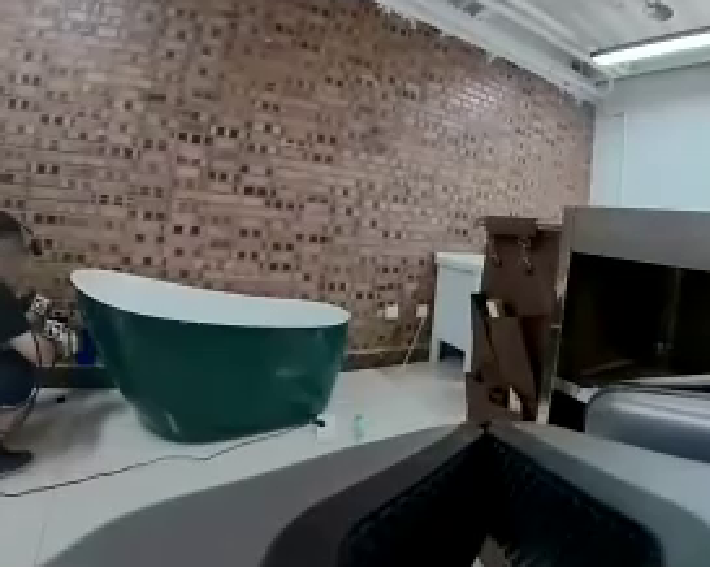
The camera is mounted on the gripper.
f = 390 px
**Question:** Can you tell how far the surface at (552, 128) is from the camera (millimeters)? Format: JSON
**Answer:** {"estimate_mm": 3142}

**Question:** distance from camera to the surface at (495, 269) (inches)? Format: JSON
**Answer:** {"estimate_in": 32.3}

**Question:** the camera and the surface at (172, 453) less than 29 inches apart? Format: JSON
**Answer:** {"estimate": false}

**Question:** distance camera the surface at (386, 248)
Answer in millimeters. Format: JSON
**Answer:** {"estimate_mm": 2684}

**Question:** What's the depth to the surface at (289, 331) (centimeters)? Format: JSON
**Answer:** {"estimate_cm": 181.6}

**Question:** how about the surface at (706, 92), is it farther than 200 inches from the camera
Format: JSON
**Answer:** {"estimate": false}

